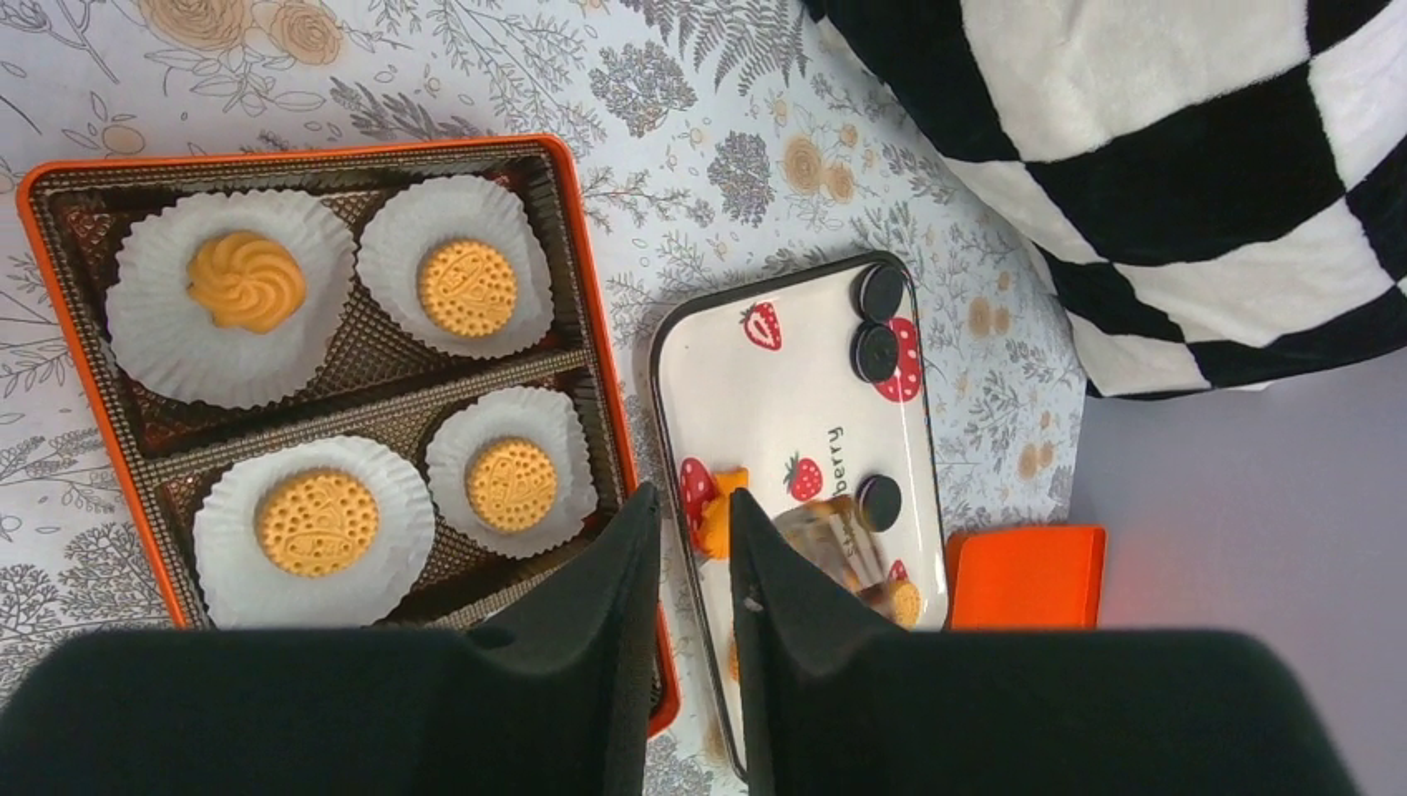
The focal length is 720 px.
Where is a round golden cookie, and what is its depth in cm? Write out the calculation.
Location: (319, 518)
Edge pixels: (316, 471), (316, 576)
Apparent size = 576 − 471 = 105 px
Real size ≈ 4.9 cm
Distance from the camera = focal length × real size ÷ apparent size = 720 × 4.9 ÷ 105 = 33.6 cm
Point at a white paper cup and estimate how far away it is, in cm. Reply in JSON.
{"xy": [261, 596], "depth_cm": 31.0}
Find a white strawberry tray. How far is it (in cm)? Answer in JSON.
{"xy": [769, 407], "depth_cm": 50.6}
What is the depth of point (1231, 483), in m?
0.764
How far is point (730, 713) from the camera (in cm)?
50.0
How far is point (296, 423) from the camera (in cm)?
29.9
